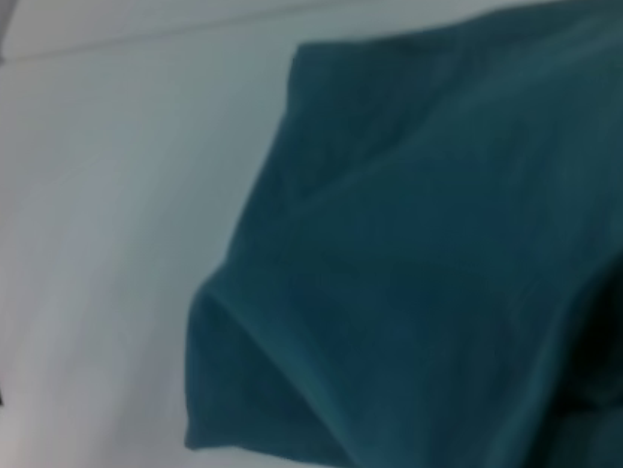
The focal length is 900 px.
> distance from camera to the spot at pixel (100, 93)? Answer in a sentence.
Along the camera's viewing axis, the spot at pixel (100, 93) is 716mm out.
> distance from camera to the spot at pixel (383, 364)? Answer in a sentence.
Along the camera's viewing axis, the spot at pixel (383, 364) is 354mm out.
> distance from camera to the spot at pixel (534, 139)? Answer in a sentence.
Along the camera's viewing axis, the spot at pixel (534, 139) is 363mm out.
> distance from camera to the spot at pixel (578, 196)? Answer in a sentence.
Along the camera's viewing axis, the spot at pixel (578, 196) is 331mm out.
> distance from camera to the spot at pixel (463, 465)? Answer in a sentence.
Along the camera's viewing axis, the spot at pixel (463, 465) is 314mm out.
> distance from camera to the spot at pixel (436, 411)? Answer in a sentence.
Along the camera's viewing axis, the spot at pixel (436, 411) is 331mm out.
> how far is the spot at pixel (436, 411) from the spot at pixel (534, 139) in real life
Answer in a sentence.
The segment joining the spot at pixel (534, 139) and the spot at pixel (436, 411) has a length of 116mm.
